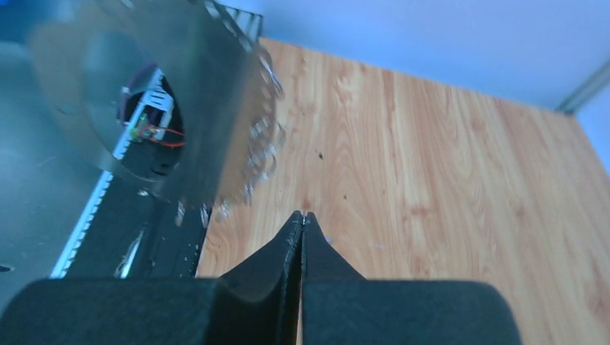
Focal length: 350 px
Find the depth of the spot at x=334, y=255. In centimeters, please. Leave out the unit.

9.6

How far is the spot at x=342, y=122 away from the spot at x=566, y=58 (centimeters)? Leave out the unit.

52.2

If you measured from the camera, would the spot at x=342, y=122 or the spot at x=566, y=58 be closer?

spot at x=342, y=122

Tell me how far into the scene the spot at x=413, y=84 sits, measured from the camera. In centimeters, please. Leave out the unit.

68.0

Which is nearer to us in this shot, the spot at x=367, y=218 or the spot at x=232, y=259?

spot at x=232, y=259

